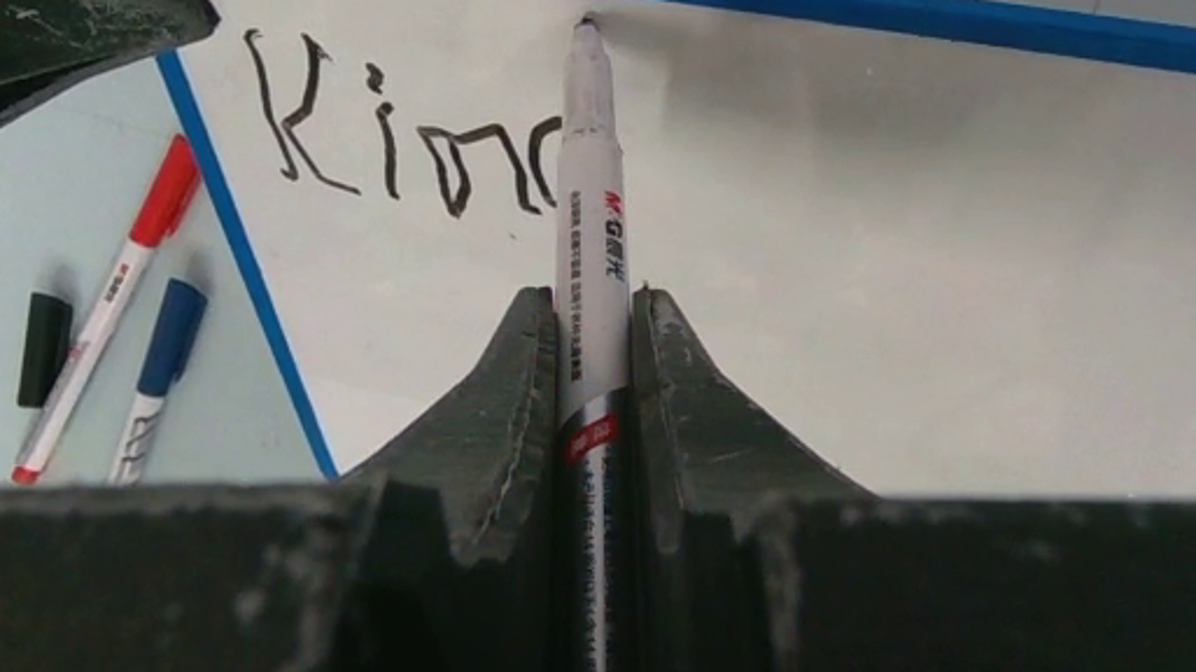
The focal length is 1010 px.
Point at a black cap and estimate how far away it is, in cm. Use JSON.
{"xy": [50, 311], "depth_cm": 37.2}
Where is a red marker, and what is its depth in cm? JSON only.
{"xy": [166, 199], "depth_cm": 36.6}
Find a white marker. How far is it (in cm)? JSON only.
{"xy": [593, 283], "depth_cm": 13.4}
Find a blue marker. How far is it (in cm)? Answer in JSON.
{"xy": [180, 311], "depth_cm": 36.1}
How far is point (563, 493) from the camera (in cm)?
10.4
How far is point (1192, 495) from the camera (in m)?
0.212
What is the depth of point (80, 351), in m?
0.367
